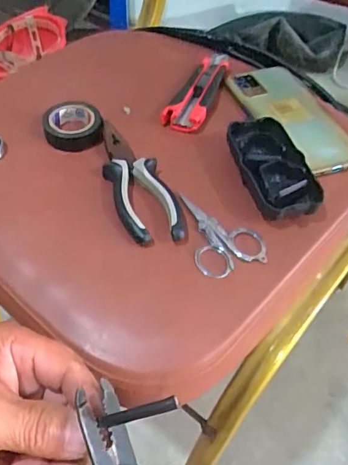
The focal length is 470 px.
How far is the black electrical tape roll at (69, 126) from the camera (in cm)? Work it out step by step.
Edges: (42, 126), (103, 126)
Real size parallel to the image plane ≈ 5.9 cm
Size in the image = 103 - 42 = 61 px
Distance from the camera = focal length * real size / size in the image = 470 * 5.9 / 61 = 45.5 cm
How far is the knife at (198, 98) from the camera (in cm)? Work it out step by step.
Edges: (227, 56), (170, 128)
Real size parallel to the image plane ≈ 9.7 cm
Size in the image = sqrt((227 - 170)^2 + (128 - 56)^2) = 92 px
Distance from the camera = focal length * real size / size in the image = 470 * 9.7 / 92 = 49.6 cm
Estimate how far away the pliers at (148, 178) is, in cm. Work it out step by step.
Edges: (110, 122), (174, 241)
Real size parallel to the image plane ≈ 11.9 cm
Size in the image = sqrt((174 - 110)^2 + (241 - 122)^2) = 135 px
Distance from the camera = focal length * real size / size in the image = 470 * 11.9 / 135 = 41.4 cm
